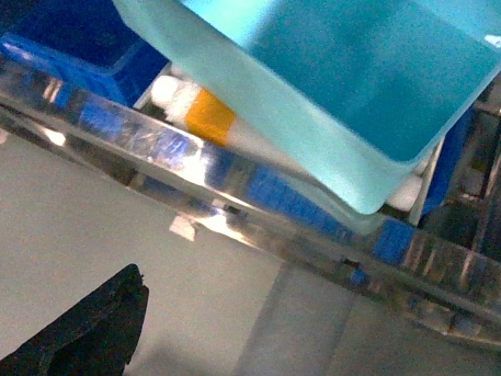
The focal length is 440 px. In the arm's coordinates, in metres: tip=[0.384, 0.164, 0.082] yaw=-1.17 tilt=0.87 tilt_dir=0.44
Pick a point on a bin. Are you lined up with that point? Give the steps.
Bin: pixel (344, 30)
Spot straight below the gripper: (312, 331)
Offset right in the image ~ 0.030 m
Offset up in the image ~ 0.273 m
Image right, in the arm's axes = (cos(yaw), sin(yaw)) = (cos(-1.17), sin(-1.17)) = (0.390, -0.921)
Image up, in the arm's axes = (-sin(yaw), cos(yaw)) = (0.921, 0.390)
Move = offset right * image right + offset up * image up = 0.030 * (0.390, -0.921) + 0.273 * (0.921, 0.390) = (0.263, 0.079) m
Target = tip + move = (0.384, 0.164) + (0.263, 0.079) = (0.647, 0.243) m
Distance to move = sqrt(0.263**2 + 0.079**2) = 0.275 m
Lined up (within 0.02 m)? 0.275 >= 0.02, so no
